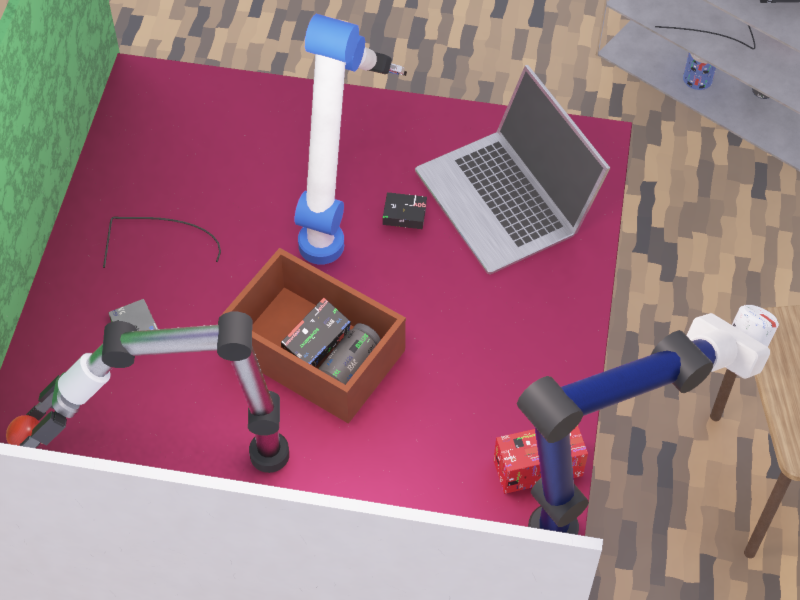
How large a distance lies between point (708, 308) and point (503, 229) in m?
1.095

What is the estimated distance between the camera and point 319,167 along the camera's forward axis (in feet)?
9.754

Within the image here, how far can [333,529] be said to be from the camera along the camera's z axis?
2.564 metres

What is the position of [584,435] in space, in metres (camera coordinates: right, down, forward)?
(0.355, 0.261, 2.940)

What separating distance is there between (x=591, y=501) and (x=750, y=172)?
3.815 ft

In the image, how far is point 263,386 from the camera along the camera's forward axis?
8.777ft

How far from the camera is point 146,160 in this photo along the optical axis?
330.9 centimetres

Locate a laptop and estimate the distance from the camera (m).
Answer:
[518,180], 3.270 m

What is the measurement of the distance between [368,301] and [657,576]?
1.176 meters

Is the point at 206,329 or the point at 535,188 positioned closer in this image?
the point at 206,329

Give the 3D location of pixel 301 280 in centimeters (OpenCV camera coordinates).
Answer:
(-19.7, -3.9, 305.6)

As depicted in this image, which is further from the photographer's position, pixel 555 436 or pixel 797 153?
pixel 797 153

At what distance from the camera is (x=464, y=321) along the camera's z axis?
3084 millimetres

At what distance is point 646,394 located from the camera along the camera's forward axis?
3941 millimetres

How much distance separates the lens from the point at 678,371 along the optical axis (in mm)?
2473

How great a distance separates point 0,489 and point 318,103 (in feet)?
2.991

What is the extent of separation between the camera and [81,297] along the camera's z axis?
311.0 centimetres

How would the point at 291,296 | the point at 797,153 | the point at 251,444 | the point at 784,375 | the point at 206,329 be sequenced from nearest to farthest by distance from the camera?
the point at 206,329
the point at 251,444
the point at 291,296
the point at 784,375
the point at 797,153
